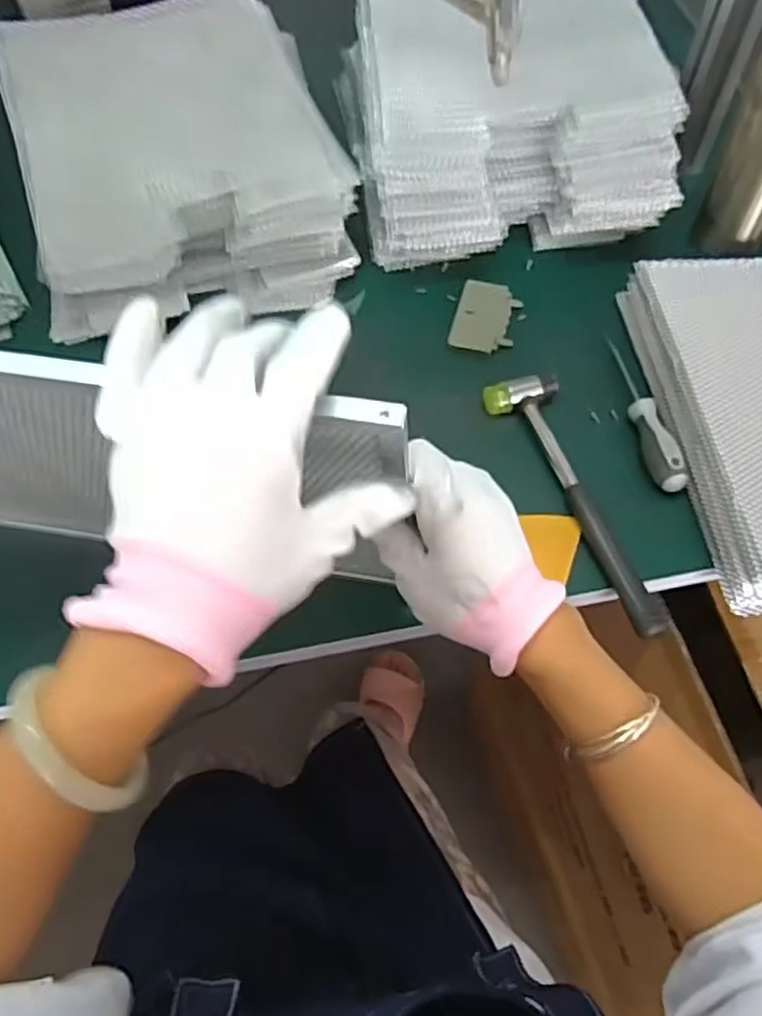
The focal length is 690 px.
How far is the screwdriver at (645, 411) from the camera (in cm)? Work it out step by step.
Edge pixels: (606, 341), (682, 492)
True span across the line of sight: about 14.2 cm
Span in the image = sqrt((682 - 606)^2 + (492 - 341)^2) = 169 px
Depth = focal length * true span / span in the image = 690 * 14.2 / 169 = 58.0 cm
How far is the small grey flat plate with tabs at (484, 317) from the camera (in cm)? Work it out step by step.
Edge pixels: (495, 283), (476, 352)
True span across the line of sight: about 6.6 cm
Span in the image = sqrt((495 - 476)^2 + (352 - 283)^2) = 72 px
Depth = focal length * true span / span in the image = 690 * 6.6 / 72 = 63.2 cm
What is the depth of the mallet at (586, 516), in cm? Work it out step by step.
Edge pixels: (500, 382), (669, 631)
True span across the line of sight: about 23.6 cm
Span in the image = sqrt((669 - 500)^2 + (631 - 382)^2) = 301 px
Depth = focal length * true span / span in the image = 690 * 23.6 / 301 = 54.1 cm
